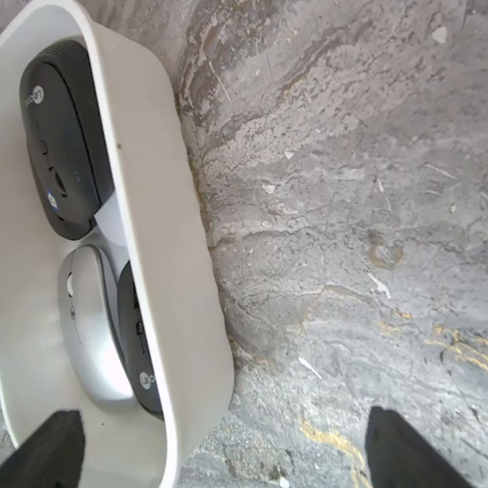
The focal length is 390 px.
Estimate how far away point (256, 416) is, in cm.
21.6
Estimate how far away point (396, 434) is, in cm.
8.2
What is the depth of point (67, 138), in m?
0.209
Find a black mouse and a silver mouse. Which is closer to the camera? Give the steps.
Black mouse: at (129, 331), depth: about 21.6 cm
Silver mouse: at (86, 303), depth: about 25.5 cm
Compare the depths: 21.6 < 25.5
Closer to the camera: black mouse
